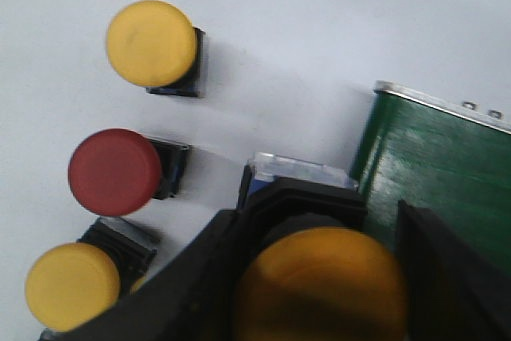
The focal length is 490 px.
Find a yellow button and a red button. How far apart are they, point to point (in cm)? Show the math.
Yellow button: pixel (152, 41), depth ≈ 21.2 cm
Red button: pixel (114, 166), depth ≈ 20.9 cm
Offset in the image plane ≈ 5.6 cm
Depth offset = 21.2 − 20.9 = 0.3 cm
Distance = √(offset in the image plane² + depth offset²) = √(5.6² + 0.3²) = 5.6 cm
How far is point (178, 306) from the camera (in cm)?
7.6
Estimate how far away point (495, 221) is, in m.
0.231
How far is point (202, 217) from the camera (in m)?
0.287
